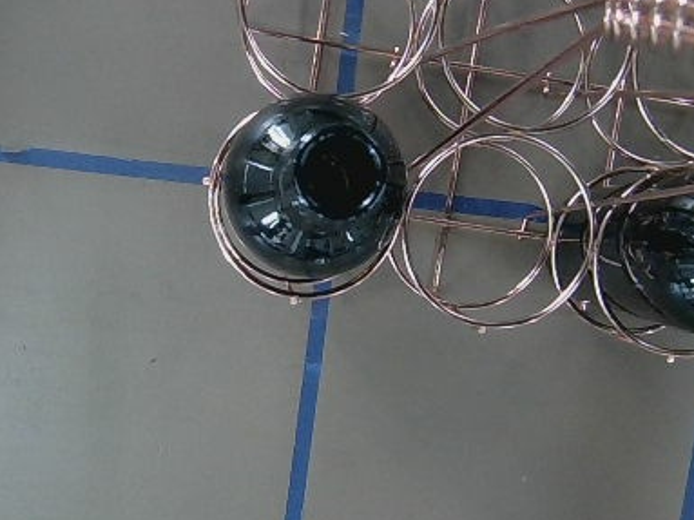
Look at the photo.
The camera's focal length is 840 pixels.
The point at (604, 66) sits 48.7 cm from the camera.
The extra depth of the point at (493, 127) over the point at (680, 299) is 15.0 cm.
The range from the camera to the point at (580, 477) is 51.1 cm.
